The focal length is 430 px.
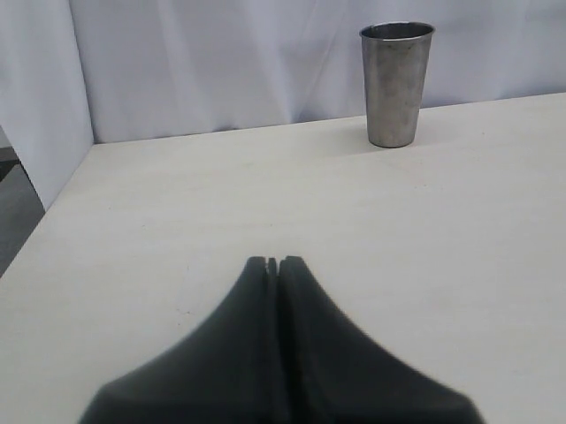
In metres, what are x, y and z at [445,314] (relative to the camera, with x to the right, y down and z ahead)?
(0.127, 0.094, 0.339)

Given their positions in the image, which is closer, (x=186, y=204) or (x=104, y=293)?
(x=104, y=293)

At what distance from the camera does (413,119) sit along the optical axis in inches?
22.33

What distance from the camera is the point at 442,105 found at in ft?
2.288

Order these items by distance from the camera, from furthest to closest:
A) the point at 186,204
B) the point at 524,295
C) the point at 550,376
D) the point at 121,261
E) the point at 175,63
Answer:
the point at 175,63, the point at 186,204, the point at 121,261, the point at 524,295, the point at 550,376

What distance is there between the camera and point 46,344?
0.350m

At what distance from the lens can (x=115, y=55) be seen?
2.015ft

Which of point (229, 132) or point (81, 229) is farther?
point (229, 132)

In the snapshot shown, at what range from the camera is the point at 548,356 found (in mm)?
301

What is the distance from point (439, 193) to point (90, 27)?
1.634 feet

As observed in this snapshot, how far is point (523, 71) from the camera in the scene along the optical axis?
2.234 ft

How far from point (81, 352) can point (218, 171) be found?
0.926 feet

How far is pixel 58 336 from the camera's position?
0.355m

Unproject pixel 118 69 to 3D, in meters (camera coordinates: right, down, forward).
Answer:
(-0.232, -0.176, 0.625)

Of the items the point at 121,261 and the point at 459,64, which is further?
the point at 459,64

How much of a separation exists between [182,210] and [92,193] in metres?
0.135

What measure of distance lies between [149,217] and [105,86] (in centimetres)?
25.8

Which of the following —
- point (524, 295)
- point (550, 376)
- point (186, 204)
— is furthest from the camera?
point (186, 204)

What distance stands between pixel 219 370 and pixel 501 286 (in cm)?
35.5

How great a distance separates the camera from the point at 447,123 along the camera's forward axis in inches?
24.95

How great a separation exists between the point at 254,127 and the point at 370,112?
193 millimetres

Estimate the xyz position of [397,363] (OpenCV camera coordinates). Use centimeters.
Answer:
(1.8, 2.6, 6.8)

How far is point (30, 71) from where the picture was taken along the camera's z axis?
498 mm
